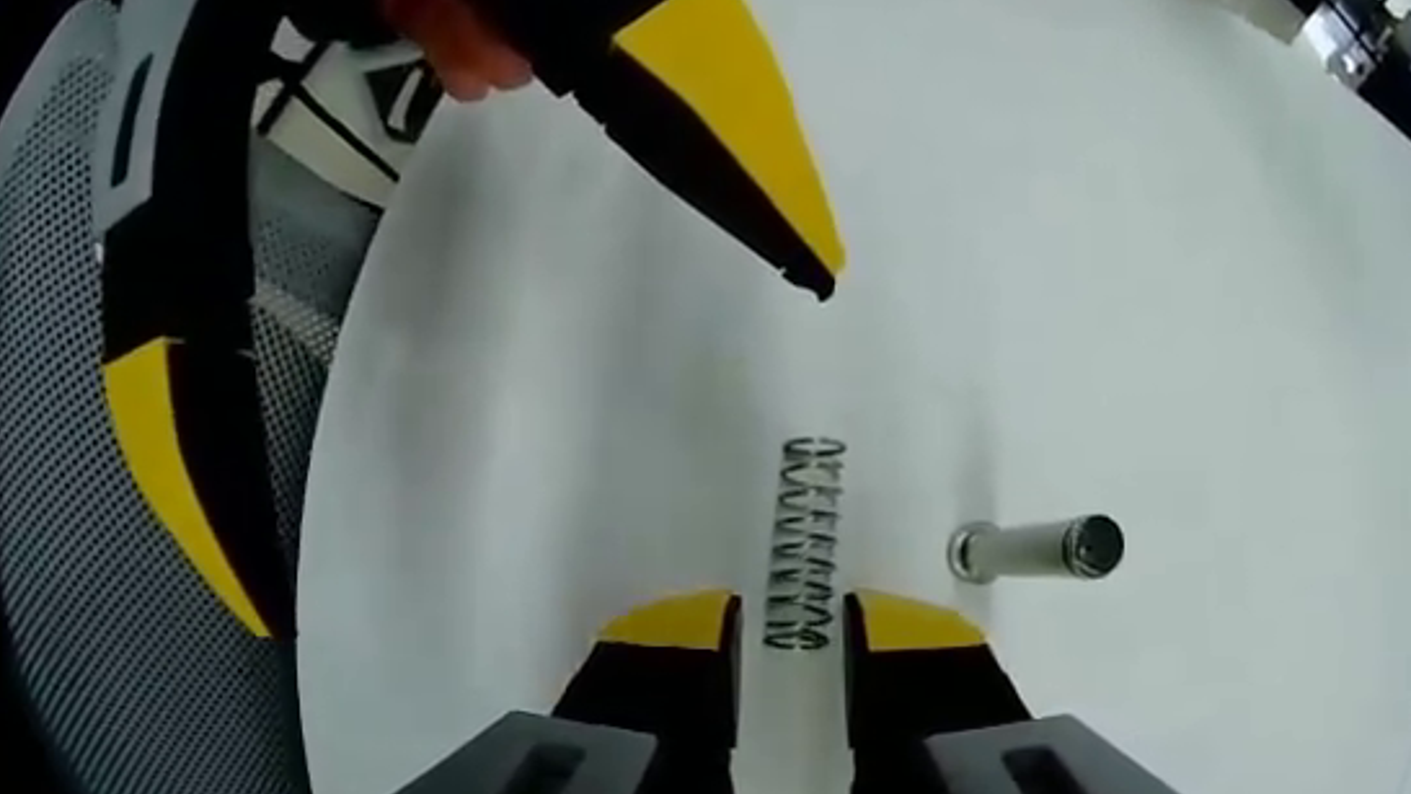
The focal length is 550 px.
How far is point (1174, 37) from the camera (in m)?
0.233
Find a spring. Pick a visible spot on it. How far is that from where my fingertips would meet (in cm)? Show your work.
Where the fingertips would meet: at (791, 605), depth ≈ 12.5 cm
Spring: at (812, 459), depth ≈ 13.4 cm
Ahead = object depth - fingertip depth = 13.4 - 12.5 = 0.9 cm
Right of the fingertips ≈ 0.5 cm
Down from the fingertips ≈ -3.6 cm
Straight-line distance = sqrt(ahead^2 + right^2 + down^2) = sqrt(0.9^2 + 0.5^2 + (-3.6)^2) = 3.7 cm
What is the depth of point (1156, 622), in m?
0.121
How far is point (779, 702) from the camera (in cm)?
11.6
